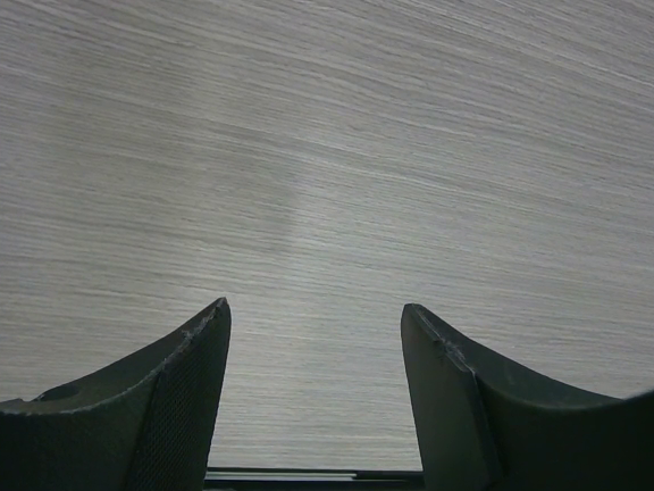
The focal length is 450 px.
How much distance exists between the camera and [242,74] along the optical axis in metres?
0.256

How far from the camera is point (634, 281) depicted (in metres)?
0.366

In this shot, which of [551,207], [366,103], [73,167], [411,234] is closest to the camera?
[73,167]

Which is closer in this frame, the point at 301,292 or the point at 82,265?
the point at 82,265

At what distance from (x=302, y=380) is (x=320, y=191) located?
131mm

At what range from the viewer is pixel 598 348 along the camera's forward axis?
14.69 inches

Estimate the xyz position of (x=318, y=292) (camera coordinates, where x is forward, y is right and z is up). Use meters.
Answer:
(0.297, -0.006, -0.031)

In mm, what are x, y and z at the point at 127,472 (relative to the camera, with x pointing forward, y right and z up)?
(68, -31, -35)

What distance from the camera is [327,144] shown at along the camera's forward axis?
27.7 cm

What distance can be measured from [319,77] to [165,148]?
9.9cm

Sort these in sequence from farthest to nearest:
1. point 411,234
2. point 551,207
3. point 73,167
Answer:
point 551,207, point 411,234, point 73,167

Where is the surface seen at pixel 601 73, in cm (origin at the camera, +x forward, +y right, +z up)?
(31.4, 19.4, 12.2)

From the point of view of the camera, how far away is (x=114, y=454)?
0.064 m

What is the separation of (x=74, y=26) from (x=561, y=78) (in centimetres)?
30.3

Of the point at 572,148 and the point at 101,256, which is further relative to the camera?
the point at 572,148

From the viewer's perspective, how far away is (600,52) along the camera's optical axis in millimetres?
310

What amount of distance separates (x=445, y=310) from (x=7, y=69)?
0.990ft

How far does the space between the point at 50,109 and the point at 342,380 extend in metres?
0.244

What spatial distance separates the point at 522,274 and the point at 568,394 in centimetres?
28.9

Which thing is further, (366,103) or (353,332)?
(353,332)

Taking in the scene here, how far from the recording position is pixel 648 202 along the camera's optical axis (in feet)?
1.151

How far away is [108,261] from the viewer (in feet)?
0.854

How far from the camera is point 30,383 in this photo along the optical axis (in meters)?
0.264
